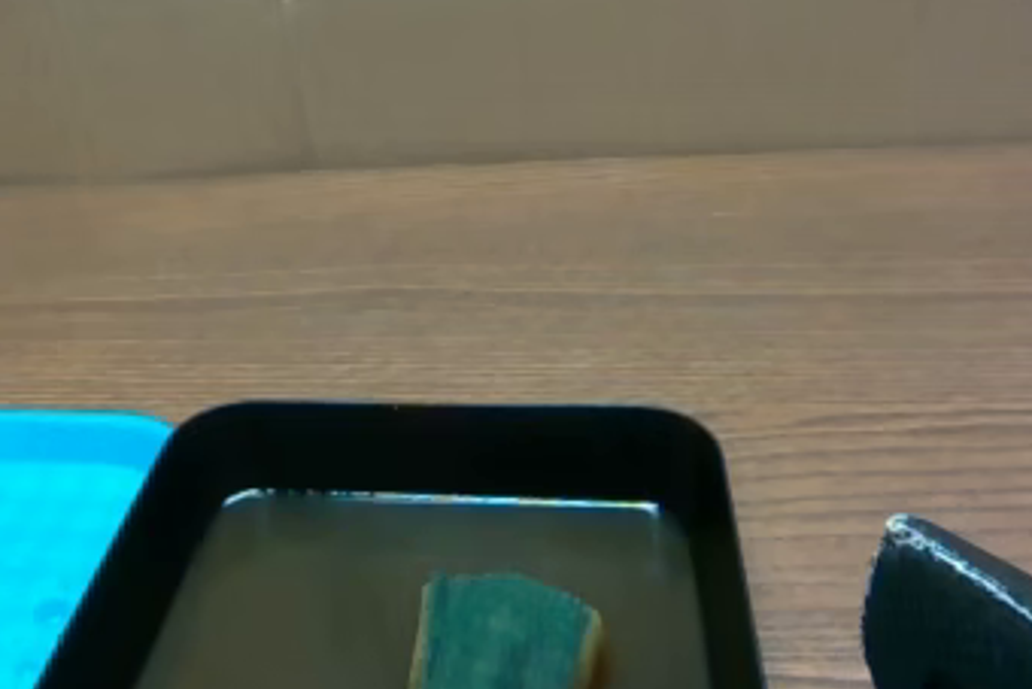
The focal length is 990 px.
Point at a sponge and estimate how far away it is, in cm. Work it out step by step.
Location: (502, 651)
Edge pixels: (416, 657), (590, 684)
Size in the image = sqrt((590 - 416)^2 + (684 - 657)^2) = 176 px
Physical size ≈ 4.7 cm
Distance from the camera = focal length * physical size / size in the image = 990 * 4.7 / 176 = 26.4 cm
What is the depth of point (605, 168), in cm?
61.5
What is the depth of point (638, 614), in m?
0.305
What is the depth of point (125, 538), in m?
0.309
